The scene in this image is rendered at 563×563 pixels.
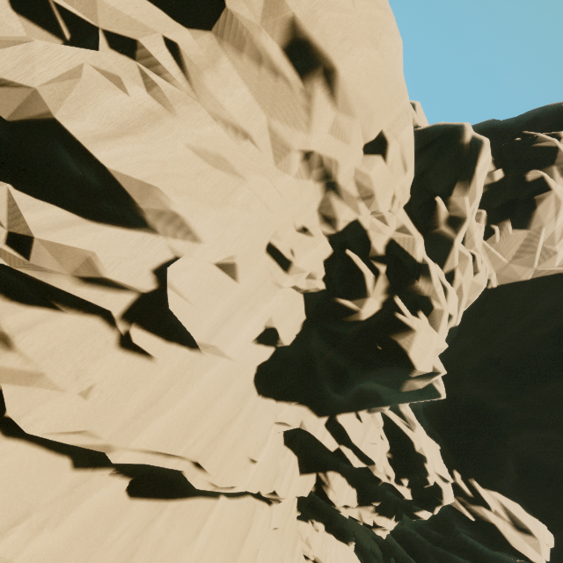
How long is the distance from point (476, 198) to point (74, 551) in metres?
17.4

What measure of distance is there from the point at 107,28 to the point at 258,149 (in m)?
3.46

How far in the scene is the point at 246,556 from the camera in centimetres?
963

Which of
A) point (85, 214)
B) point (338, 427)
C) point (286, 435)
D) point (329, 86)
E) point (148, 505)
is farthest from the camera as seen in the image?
point (338, 427)

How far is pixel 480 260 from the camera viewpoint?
47.5 ft

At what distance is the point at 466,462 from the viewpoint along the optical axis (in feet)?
64.4

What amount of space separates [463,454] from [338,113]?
78.3 ft

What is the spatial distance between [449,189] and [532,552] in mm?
22017

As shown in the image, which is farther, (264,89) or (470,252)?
(470,252)

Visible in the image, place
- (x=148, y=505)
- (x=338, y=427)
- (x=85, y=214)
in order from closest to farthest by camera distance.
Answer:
(x=85, y=214) < (x=148, y=505) < (x=338, y=427)

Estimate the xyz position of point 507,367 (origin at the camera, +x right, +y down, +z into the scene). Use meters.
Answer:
(15.79, 6.00, 19.70)

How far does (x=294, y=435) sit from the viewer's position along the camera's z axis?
13.2m

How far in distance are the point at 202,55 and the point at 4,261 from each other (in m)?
5.25

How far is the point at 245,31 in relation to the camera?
5.36 m

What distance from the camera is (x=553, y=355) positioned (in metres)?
18.7

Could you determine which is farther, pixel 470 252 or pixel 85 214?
pixel 470 252

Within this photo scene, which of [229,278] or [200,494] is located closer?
[229,278]

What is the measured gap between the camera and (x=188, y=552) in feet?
26.9

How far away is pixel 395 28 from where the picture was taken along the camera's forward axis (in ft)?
27.3

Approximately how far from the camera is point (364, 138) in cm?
888

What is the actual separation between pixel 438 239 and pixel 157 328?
12461mm

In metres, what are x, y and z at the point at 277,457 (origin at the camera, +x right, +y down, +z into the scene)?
(-0.16, 7.33, 11.70)

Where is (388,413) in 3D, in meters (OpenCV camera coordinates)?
(6.07, 7.52, 15.98)
